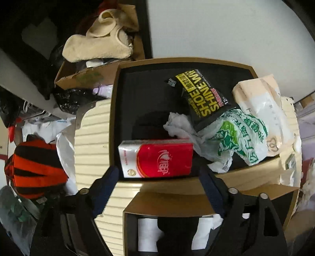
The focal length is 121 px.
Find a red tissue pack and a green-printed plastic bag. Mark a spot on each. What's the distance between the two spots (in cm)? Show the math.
Red tissue pack: pixel (158, 158), depth ~ 15.0 cm
Green-printed plastic bag: pixel (240, 136), depth ~ 13.5 cm
Gap across the image ~ 11.4 cm
Depth gap = 15.0 - 13.5 = 1.5 cm
Straight-line distance = sqrt(gap across the image**2 + depth gap**2) = sqrt(11.4**2 + 1.5**2) = 11.5 cm
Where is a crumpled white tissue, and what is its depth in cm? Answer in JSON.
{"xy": [177, 124], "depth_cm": 17.5}
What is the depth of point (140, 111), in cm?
21.1
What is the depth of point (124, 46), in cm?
25.1
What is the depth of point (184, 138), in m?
0.174
